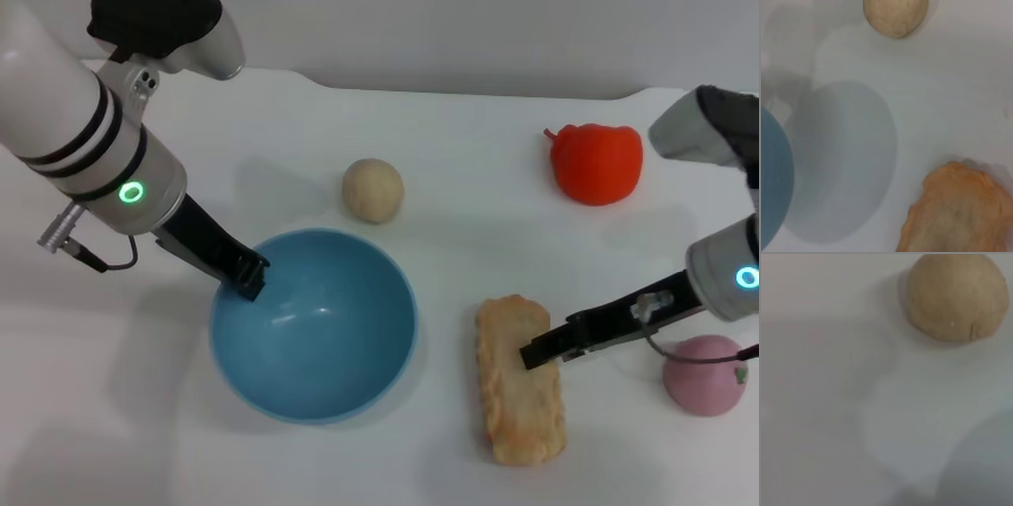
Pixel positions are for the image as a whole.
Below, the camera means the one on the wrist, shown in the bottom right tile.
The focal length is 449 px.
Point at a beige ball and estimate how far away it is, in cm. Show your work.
Location: (955, 291)
Endpoints: (907, 290), (1009, 296)
Apparent size = √((1009 − 907)² + (296 − 290)²) = 102 px
True size ≈ 6.2 cm
Distance from the camera = focal length × true size / apparent size = 449 × 6.2 / 102 = 27.3 cm
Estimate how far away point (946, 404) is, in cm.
28.7
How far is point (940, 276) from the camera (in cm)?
25.9
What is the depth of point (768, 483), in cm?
25.5
